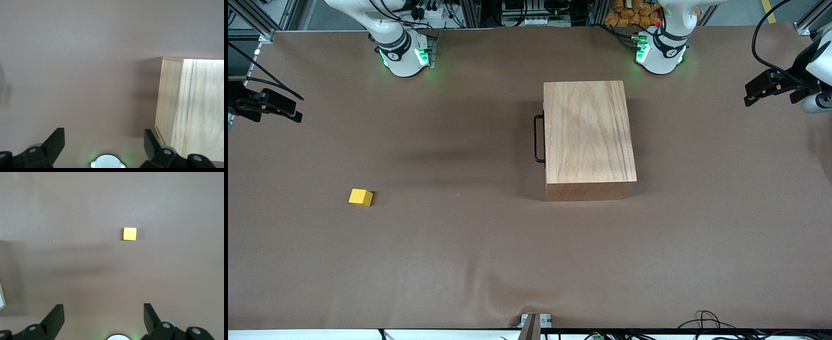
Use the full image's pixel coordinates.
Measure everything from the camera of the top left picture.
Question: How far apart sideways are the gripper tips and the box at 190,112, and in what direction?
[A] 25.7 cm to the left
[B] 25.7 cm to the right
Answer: B

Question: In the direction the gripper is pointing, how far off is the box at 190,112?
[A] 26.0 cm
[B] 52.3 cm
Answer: A

